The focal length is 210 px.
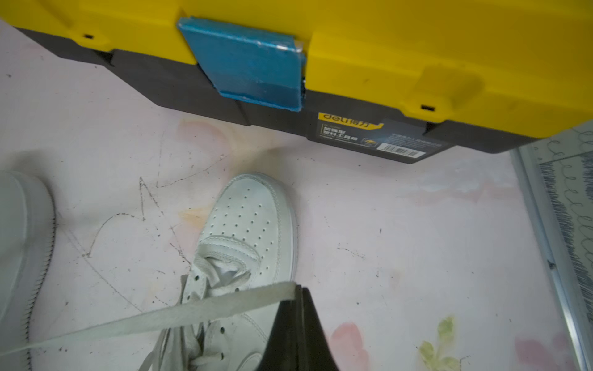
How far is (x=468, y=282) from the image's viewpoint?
22.4cm

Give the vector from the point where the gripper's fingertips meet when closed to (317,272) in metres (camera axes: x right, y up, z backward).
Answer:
(0.026, -0.044, -0.135)

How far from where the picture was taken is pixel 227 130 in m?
0.263

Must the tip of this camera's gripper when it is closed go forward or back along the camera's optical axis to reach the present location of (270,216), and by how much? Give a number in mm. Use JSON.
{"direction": "forward", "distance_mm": 96}

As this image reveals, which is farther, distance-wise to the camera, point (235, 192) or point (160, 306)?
point (160, 306)

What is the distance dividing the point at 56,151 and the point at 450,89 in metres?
0.414

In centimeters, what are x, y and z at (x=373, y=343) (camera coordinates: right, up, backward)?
(8.4, -15.8, -21.7)

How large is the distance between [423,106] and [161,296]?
0.295m

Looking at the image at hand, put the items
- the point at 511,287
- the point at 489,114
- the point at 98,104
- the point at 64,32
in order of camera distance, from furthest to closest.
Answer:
the point at 98,104 → the point at 511,287 → the point at 64,32 → the point at 489,114

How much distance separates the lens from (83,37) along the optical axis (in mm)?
130

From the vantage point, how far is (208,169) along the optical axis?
0.254m

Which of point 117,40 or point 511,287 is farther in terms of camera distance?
point 511,287

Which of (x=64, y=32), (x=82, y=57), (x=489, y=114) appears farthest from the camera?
(x=82, y=57)

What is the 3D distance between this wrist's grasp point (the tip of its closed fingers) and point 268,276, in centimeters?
9.2

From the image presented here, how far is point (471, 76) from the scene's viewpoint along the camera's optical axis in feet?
0.314

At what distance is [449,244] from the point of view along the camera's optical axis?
0.231m

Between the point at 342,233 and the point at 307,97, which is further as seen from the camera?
the point at 342,233

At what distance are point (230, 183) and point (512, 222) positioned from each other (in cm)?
31.2

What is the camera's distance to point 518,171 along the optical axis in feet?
0.799

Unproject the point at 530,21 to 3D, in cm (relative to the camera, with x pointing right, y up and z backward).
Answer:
(8.9, 5.6, -7.8)

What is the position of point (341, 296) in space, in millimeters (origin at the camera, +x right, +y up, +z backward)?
(52, -117, -226)

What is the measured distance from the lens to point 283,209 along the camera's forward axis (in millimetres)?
204

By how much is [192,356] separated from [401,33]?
21.2 cm

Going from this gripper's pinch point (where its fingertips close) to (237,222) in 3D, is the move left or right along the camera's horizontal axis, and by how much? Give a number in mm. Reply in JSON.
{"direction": "left", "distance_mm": 50}

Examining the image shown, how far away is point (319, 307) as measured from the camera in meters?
0.225

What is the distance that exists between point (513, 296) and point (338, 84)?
0.935 ft

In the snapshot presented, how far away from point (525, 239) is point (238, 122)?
13.74 inches
